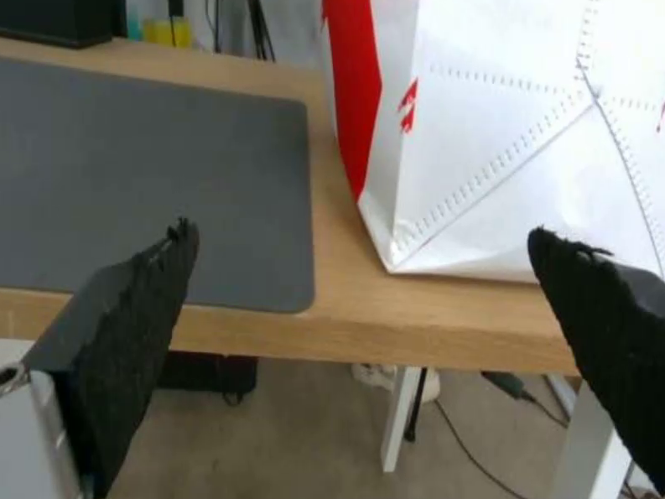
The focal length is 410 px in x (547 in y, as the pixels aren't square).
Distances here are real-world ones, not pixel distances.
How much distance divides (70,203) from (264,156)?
16.5 centimetres

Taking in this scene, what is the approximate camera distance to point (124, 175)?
0.32 m

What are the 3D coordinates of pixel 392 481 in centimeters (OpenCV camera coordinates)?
(17.1, 49.7, 116.3)

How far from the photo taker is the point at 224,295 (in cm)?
22.0

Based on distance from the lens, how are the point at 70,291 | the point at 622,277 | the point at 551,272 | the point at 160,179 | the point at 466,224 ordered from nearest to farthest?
the point at 622,277, the point at 551,272, the point at 70,291, the point at 466,224, the point at 160,179

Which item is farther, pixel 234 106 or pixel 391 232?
pixel 234 106

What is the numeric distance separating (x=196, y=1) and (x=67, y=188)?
1.54 m

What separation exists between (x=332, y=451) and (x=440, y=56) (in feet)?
3.61

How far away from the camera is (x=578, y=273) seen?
10.4 centimetres

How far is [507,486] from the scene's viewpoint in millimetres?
1222

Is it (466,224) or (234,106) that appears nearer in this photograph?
(466,224)

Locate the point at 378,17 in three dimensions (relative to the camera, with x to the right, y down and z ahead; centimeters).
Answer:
(2.7, -10.3, 23.8)

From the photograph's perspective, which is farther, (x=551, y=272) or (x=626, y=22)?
(x=626, y=22)

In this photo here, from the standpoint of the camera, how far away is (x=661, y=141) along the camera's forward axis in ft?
0.76

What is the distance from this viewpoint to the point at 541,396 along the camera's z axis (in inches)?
60.63

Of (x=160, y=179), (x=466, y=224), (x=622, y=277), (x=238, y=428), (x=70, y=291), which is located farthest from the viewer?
(x=238, y=428)

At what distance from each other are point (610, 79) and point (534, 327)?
0.11 meters

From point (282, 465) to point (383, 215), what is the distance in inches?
39.61

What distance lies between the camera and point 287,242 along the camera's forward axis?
0.27 m

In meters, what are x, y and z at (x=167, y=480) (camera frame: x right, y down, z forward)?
(-0.423, 0.442, 1.042)

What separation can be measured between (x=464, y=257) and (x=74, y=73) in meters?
0.49

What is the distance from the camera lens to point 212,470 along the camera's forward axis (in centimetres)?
108.6

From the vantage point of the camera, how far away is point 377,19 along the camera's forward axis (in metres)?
0.24
